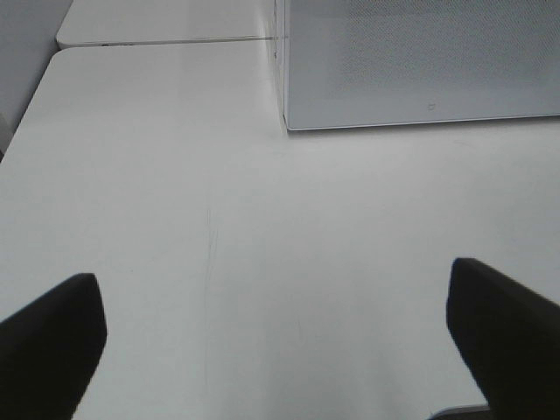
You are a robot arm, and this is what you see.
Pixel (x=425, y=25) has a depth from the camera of 17.4 inches.
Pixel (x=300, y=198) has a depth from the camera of 18.8 inches.
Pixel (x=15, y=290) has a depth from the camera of 16.1 inches.
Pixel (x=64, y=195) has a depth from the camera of 19.1 inches.
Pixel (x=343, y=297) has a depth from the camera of 15.7 inches.
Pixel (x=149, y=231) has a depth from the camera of 17.8 inches.
